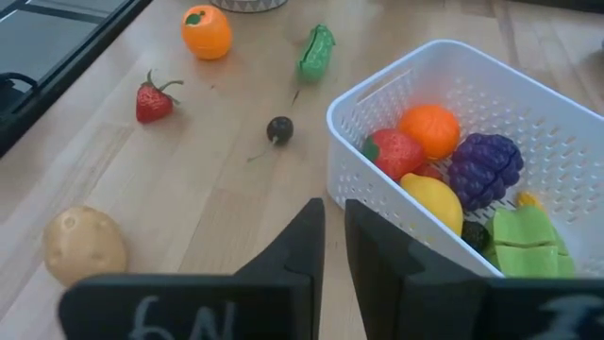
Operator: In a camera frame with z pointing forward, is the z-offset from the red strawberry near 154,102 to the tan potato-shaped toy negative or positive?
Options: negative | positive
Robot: negative
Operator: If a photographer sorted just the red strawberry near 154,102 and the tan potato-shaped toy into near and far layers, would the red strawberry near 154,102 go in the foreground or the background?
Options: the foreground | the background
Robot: the background
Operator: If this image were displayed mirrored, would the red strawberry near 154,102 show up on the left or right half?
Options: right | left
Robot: right
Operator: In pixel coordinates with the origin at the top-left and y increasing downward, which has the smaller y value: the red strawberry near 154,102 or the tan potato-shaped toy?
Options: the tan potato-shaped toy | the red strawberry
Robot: the red strawberry
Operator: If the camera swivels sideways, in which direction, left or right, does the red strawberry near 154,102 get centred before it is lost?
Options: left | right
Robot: left
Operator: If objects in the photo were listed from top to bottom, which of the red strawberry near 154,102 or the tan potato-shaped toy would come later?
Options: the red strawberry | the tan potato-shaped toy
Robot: the tan potato-shaped toy
